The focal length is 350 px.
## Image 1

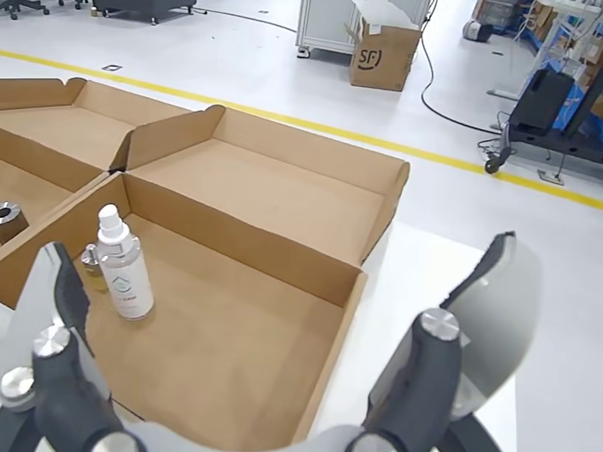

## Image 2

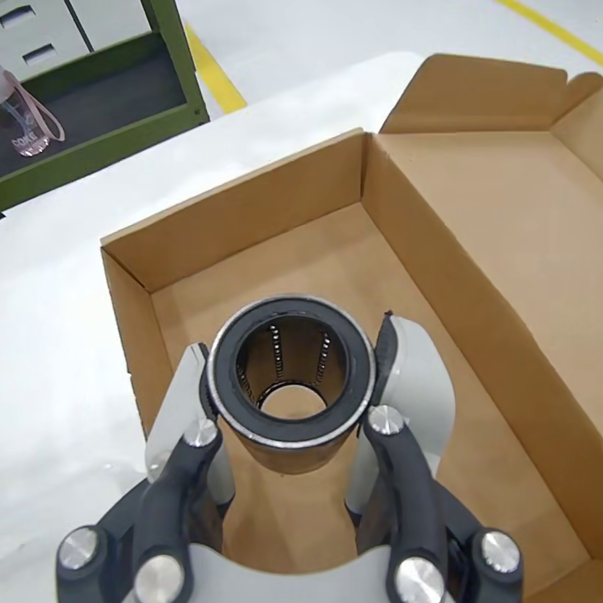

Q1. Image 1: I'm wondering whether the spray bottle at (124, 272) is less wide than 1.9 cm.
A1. Nope

